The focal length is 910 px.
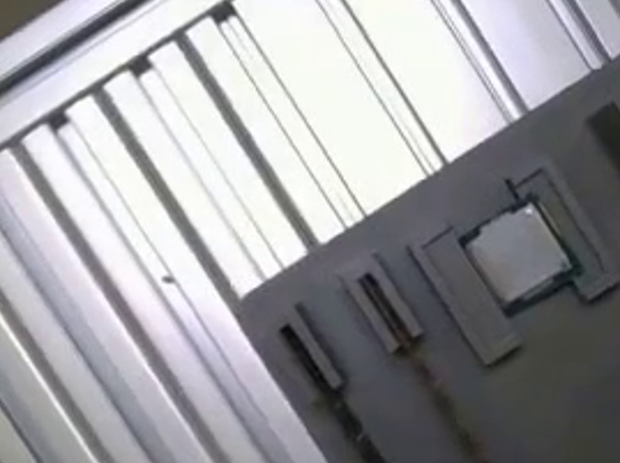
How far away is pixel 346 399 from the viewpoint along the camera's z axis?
1.179ft

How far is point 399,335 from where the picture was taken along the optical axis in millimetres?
339

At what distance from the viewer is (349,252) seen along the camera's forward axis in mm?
363

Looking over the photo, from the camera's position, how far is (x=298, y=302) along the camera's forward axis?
363 mm

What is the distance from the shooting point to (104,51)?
382 mm

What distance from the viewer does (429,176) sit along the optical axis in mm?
366

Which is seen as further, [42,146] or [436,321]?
[42,146]

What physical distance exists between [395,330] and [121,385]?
11.8 cm

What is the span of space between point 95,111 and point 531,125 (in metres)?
0.175

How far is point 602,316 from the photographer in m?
0.356

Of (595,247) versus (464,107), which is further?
(464,107)

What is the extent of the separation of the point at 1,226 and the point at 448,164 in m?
0.183

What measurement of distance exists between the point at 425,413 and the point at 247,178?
11.9 centimetres

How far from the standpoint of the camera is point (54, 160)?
38.3 cm

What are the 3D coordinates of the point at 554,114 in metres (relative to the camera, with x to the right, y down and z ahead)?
(0.097, -0.046, 0.363)

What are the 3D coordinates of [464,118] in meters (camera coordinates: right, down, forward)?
(0.063, -0.045, 0.372)

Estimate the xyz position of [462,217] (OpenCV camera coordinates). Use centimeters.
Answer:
(6.1, -0.5, 36.1)

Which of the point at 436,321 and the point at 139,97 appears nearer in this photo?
the point at 436,321

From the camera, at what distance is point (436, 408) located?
14.04 inches

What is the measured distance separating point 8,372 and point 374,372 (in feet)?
0.493

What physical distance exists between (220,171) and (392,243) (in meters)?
0.076
